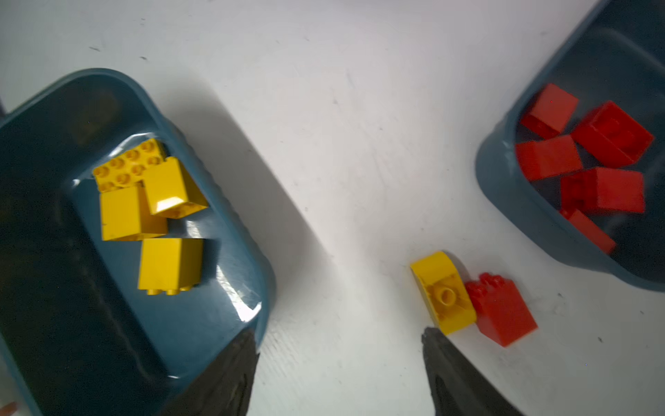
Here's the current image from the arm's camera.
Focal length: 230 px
The gripper backs away from the red lego @ x=506, y=322 by moving to the left.
As seen in the photo, from the yellow lego @ x=444, y=293 the gripper is off to the left.
